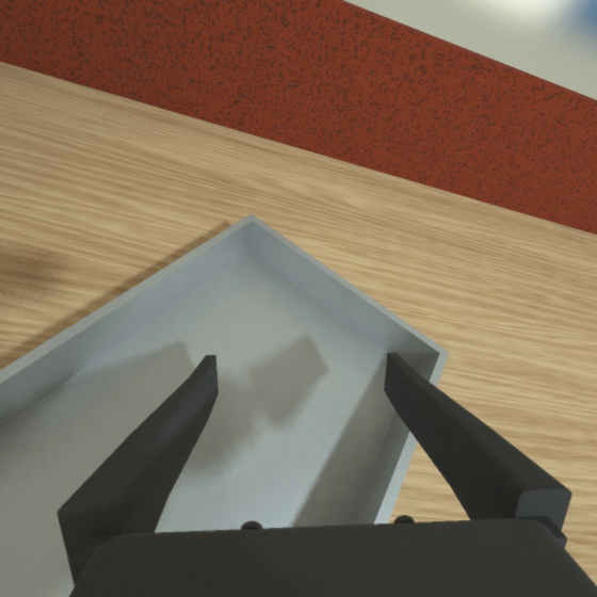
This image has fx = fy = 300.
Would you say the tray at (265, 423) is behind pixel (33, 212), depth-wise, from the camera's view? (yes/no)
no
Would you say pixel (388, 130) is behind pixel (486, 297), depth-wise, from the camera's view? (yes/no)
yes
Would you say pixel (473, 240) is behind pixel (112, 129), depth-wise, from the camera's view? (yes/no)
yes
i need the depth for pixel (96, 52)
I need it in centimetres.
30.5
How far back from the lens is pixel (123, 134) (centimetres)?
29.8
